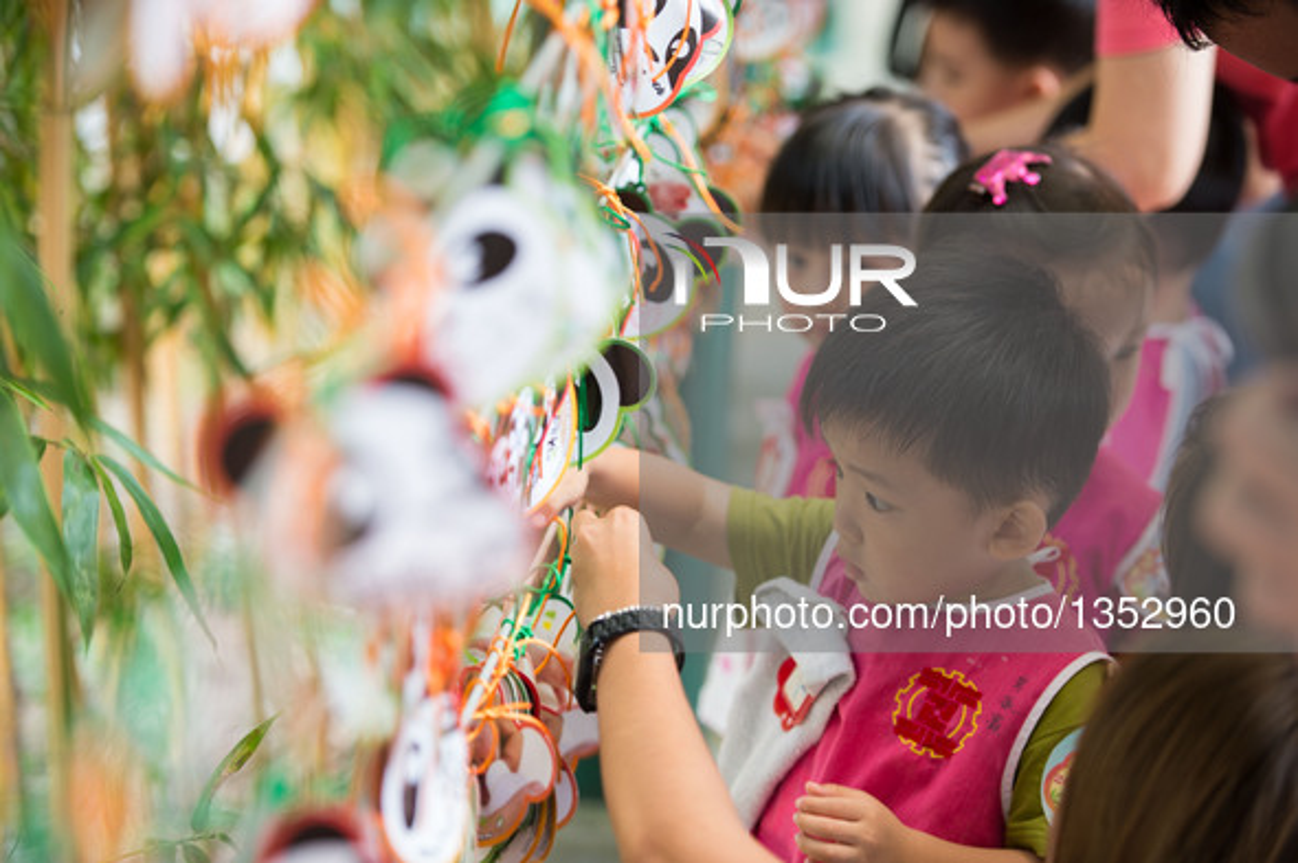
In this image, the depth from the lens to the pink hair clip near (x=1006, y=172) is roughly 120.5 centimetres.
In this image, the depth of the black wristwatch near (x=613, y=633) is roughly 106.2 centimetres.
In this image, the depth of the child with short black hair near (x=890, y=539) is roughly 105.9 centimetres.
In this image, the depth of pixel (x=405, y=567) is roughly 106.1 centimetres.
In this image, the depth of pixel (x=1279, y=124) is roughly 147.2 centimetres.
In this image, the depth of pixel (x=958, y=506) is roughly 105.3 centimetres.
